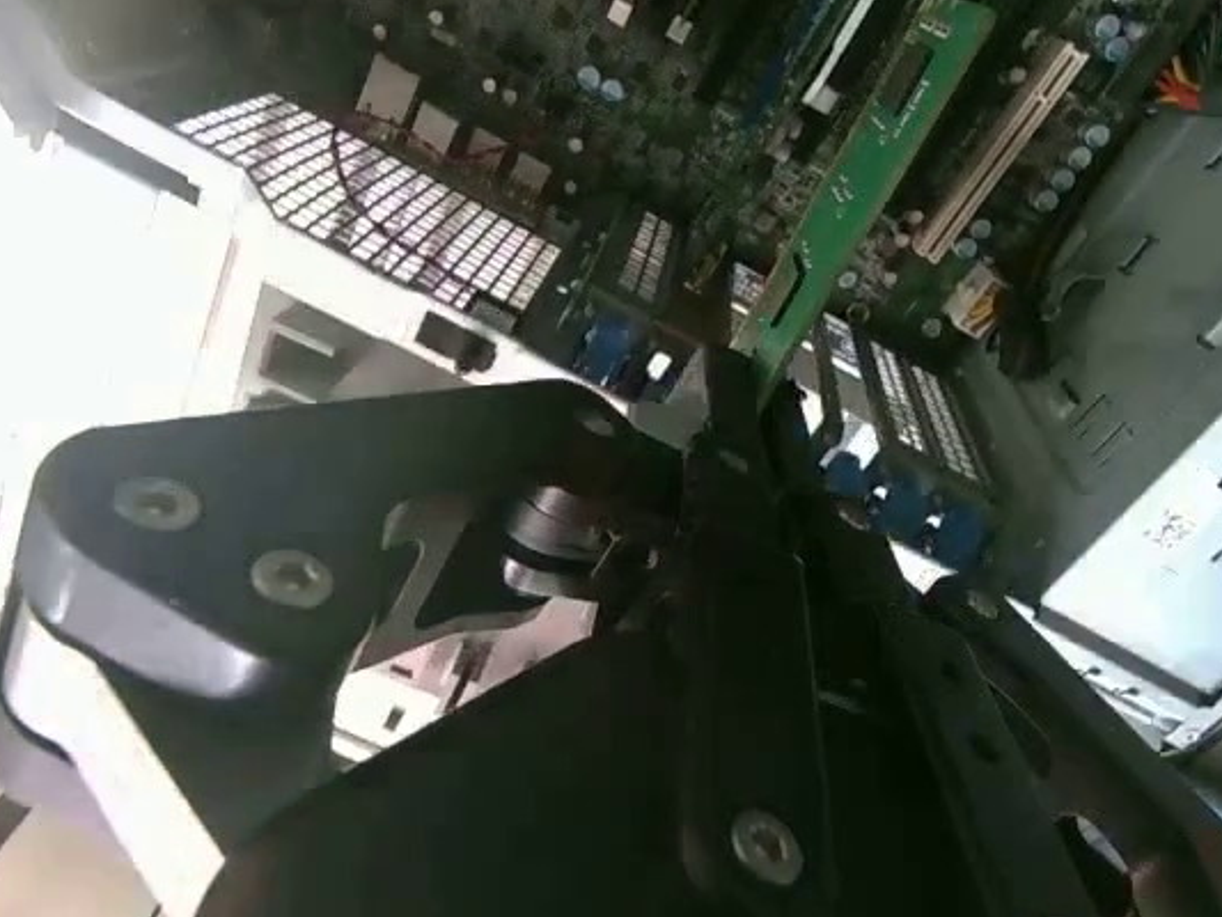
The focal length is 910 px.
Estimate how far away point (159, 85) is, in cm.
25.8
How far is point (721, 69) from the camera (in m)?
0.327
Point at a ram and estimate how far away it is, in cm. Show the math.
Pixel: (872, 163)
Endpoints: (754, 358), (966, 2)
Span in the image = √((966 - 754)² + (358 - 2)²) = 414 px
Physical span ≈ 6.9 cm
Depth = focal length × physical span / span in the image = 910 × 6.9 / 414 = 15.2 cm
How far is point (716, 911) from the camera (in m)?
0.062
